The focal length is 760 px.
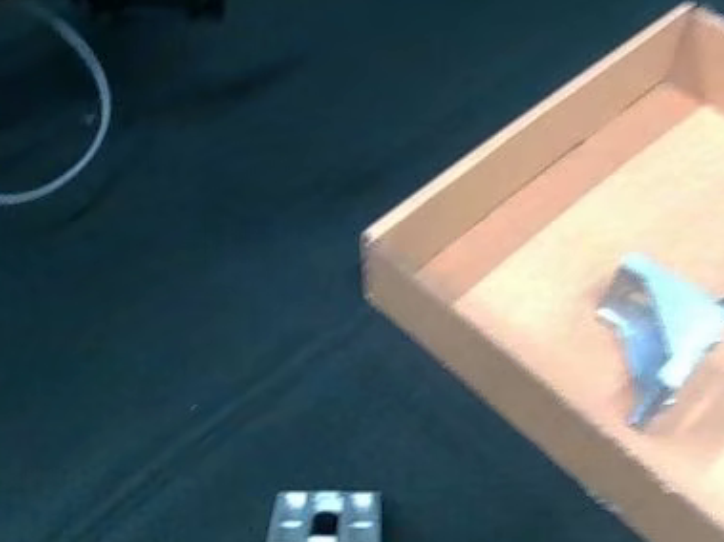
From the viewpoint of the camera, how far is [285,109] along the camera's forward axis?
14.89 inches

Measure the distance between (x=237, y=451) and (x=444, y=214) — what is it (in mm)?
122

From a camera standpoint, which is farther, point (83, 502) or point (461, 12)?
point (461, 12)

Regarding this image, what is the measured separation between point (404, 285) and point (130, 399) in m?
0.112

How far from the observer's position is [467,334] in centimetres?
26.3

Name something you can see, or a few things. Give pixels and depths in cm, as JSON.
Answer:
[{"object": "tan cardboard box", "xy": [535, 413], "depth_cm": 25.7}]

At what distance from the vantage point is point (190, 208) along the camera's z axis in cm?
33.8

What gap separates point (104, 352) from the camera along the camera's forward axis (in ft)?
0.962

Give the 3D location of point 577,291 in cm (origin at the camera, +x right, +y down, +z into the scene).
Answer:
(8.6, 0.8, 30.9)

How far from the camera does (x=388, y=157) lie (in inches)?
14.11

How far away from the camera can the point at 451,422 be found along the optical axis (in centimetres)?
27.5

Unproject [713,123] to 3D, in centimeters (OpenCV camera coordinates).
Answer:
(16.4, -6.9, 36.8)

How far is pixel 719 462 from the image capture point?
10.43 inches

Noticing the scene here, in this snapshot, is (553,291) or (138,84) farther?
(138,84)

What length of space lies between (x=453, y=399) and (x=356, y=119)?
15.8 cm

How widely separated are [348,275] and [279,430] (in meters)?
0.075

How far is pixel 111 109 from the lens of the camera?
379mm

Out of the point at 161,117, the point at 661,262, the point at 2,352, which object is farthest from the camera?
the point at 161,117
